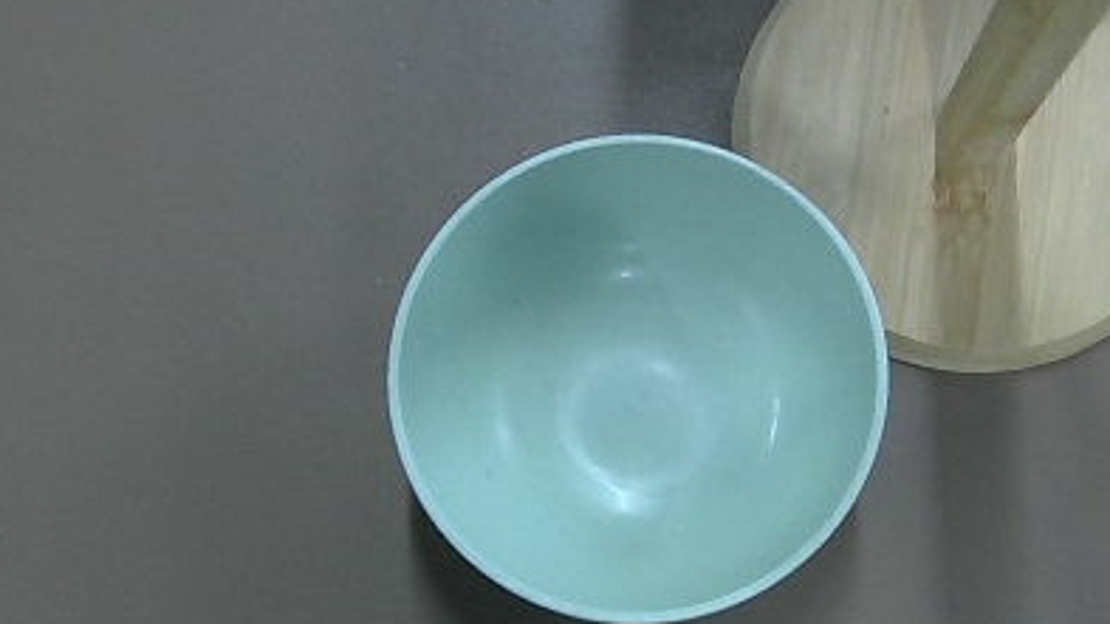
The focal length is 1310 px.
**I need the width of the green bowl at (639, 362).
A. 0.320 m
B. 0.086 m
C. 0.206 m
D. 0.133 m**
D

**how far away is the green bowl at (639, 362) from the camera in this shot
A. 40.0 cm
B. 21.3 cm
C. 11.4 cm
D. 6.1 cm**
A

